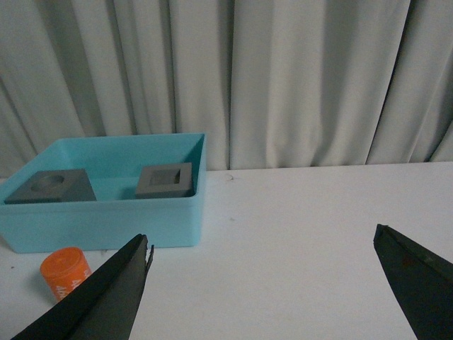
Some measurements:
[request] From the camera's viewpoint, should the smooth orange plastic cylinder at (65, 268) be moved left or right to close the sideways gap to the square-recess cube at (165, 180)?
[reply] right
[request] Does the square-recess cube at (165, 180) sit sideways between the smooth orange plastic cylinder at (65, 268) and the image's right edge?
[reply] yes
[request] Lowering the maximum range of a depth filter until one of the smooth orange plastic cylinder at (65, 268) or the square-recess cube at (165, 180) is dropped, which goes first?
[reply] the square-recess cube
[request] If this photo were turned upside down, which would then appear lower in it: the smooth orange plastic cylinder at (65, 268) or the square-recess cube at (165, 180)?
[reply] the square-recess cube
